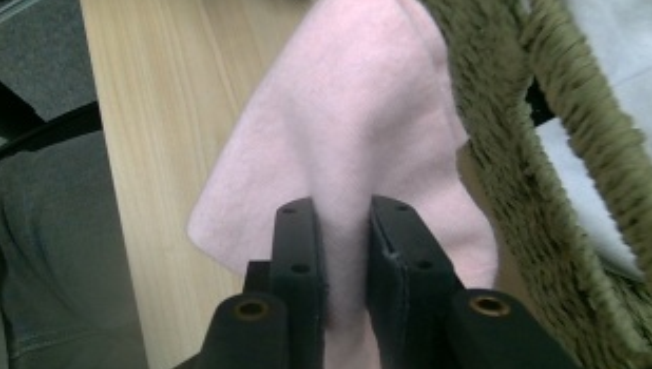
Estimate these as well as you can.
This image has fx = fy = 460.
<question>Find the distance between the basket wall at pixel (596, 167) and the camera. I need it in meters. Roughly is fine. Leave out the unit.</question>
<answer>0.11</answer>
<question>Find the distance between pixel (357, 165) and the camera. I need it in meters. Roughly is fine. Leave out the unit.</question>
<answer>0.09</answer>
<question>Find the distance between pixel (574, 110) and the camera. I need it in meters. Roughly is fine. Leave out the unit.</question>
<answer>0.11</answer>
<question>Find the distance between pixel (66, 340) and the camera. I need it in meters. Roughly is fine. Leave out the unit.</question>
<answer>0.34</answer>
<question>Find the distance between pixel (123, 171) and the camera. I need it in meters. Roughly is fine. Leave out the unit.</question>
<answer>0.27</answer>
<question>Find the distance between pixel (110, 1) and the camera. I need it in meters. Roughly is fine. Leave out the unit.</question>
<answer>0.31</answer>
